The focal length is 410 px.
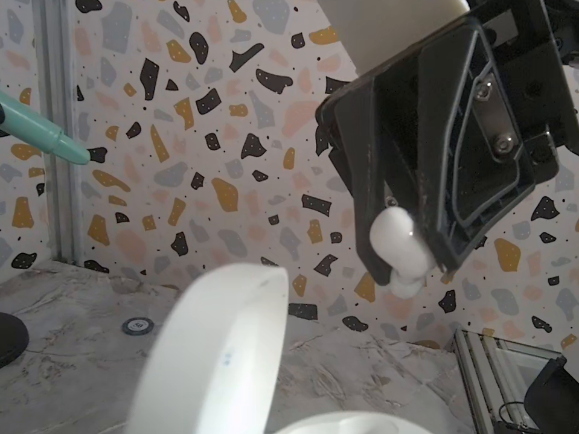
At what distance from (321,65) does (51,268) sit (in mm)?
541

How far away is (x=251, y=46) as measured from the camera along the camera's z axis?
670 millimetres

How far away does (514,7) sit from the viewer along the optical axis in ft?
0.48

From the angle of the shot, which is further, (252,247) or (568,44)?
(252,247)

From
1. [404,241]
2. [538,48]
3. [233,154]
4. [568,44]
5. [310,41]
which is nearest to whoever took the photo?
[404,241]

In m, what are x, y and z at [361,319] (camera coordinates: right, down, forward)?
(0.138, 0.182, 0.743)

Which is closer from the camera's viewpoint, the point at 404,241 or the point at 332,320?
the point at 404,241

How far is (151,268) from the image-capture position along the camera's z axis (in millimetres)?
810

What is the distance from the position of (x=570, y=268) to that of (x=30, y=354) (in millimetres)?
807

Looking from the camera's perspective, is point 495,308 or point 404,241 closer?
point 404,241

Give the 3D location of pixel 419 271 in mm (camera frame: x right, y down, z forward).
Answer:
(37, 15, 110)

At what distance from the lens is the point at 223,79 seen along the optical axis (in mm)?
693

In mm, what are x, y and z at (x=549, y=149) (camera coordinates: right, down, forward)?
(104, -25, 150)

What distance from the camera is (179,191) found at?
758mm

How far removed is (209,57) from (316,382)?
49.6 centimetres

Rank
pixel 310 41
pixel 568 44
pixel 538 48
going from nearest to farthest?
pixel 538 48
pixel 568 44
pixel 310 41

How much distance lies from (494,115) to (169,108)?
25.57 inches

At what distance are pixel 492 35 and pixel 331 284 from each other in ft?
2.01

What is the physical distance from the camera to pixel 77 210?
0.80 metres

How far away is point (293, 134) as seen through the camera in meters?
0.69

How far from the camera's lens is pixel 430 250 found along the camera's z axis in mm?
109

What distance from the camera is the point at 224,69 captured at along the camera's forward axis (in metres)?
0.69

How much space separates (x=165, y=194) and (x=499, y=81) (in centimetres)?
68.5
